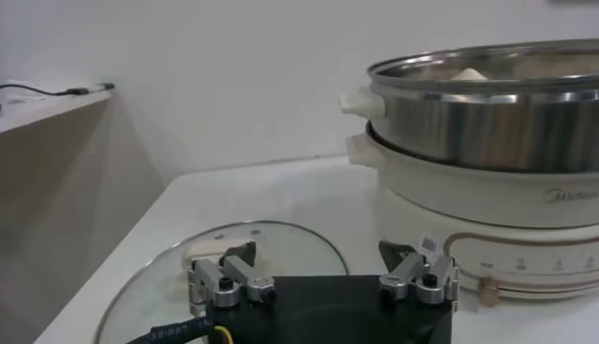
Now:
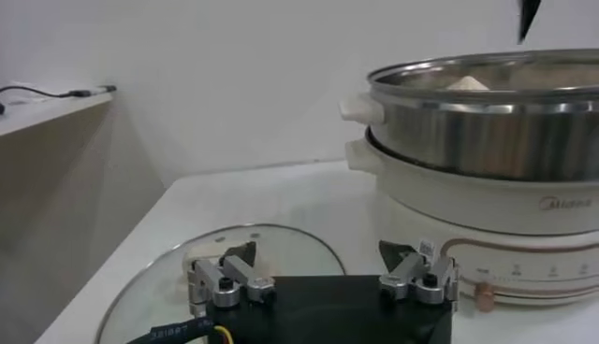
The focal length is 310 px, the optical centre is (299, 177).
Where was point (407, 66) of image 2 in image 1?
[408, 60]
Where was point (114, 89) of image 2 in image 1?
[112, 87]
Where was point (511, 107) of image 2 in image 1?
[515, 97]
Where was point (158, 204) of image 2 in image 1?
[158, 202]
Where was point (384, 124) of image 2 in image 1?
[385, 117]
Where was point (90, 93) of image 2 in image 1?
[88, 91]
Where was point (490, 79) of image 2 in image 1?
[493, 71]
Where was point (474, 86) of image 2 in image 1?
[475, 77]
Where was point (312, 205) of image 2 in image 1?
[312, 201]
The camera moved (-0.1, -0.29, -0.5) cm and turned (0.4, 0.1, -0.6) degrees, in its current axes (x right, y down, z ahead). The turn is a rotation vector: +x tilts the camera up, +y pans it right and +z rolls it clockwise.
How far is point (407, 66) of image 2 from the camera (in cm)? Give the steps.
Same point in image 1: (408, 60)
Lens distortion: small
Without the rotation = (408, 60) rotated by (-0.4, -0.1, 0.6) degrees = (408, 64)
Shift in y = 64 - 66 = -2 px, too small to triangulate
Depth by eye ≈ 44.5 cm
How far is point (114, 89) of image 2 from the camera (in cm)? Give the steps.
Same point in image 1: (112, 87)
Lens distortion: small
Without the rotation = (112, 87) rotated by (-0.4, -0.1, 0.6) degrees = (113, 87)
Shift in y = 87 - 89 = -2 px, too small to triangulate
Depth by eye ≈ 64.8 cm
